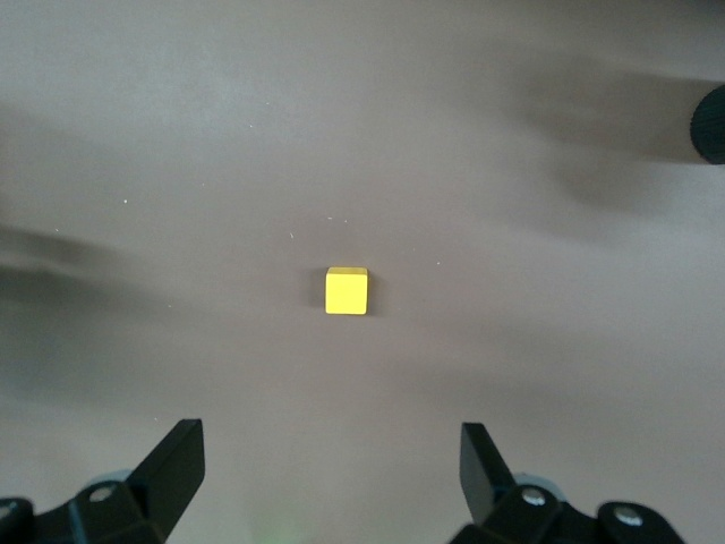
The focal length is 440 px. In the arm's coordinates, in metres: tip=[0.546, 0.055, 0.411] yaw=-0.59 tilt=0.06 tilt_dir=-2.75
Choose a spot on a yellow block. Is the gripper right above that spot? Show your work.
Yellow block: pixel (348, 289)
Spot straight below the gripper: (362, 273)
Offset right in the image ≈ -0.017 m
Offset up in the image ≈ -0.019 m
Image right, in the arm's axes = (cos(yaw), sin(yaw)) = (cos(-0.59), sin(-0.59)) = (0.831, -0.556)
Image up, in the arm's axes = (-sin(yaw), cos(yaw)) = (0.556, 0.831)
Move = offset right · image right + offset up · image up = -0.017 · (0.831, -0.556) + (-0.019) · (0.556, 0.831) = (-0.025, -0.006) m
New position = tip + move = (0.546, 0.055) + (-0.025, -0.006) = (0.521, 0.049) m
Distance to move = √((-0.025)² + (-0.006)²) = 0.026 m
Lined up (within 0.02 m)? 0.026 ≥ 0.02, so no
